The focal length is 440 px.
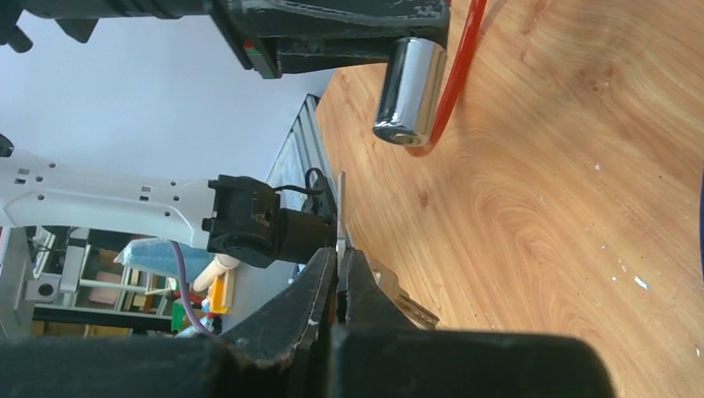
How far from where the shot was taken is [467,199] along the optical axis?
34.4 cm

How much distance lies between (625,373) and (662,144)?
0.118 meters

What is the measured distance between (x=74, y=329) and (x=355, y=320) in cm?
454.1

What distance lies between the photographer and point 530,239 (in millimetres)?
282

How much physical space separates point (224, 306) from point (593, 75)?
0.788 m

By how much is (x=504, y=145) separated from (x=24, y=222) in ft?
1.418

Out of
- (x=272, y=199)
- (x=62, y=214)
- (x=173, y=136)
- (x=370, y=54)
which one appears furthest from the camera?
(x=173, y=136)

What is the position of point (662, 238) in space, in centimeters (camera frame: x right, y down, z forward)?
(15.3, 1.9, 21.3)

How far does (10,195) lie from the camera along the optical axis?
38.7 cm

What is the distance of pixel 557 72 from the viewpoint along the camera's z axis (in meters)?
0.295

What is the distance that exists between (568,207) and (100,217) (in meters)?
0.408

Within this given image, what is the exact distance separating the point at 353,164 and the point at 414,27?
1.186 feet

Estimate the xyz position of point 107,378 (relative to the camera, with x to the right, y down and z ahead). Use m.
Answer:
(-0.018, 0.013, 0.032)

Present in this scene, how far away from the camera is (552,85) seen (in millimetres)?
295

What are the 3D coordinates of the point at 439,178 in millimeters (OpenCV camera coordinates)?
(76, -18, 382)

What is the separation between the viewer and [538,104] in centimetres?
30.3

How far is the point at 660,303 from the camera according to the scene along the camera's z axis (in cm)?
20.7

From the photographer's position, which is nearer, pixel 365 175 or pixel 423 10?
pixel 423 10

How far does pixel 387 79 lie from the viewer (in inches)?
7.25

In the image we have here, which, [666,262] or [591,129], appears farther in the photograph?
[591,129]

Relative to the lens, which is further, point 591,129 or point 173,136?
point 173,136

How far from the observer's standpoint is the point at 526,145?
30.4 centimetres

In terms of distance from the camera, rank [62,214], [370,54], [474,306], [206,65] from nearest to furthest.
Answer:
[370,54] → [474,306] → [62,214] → [206,65]
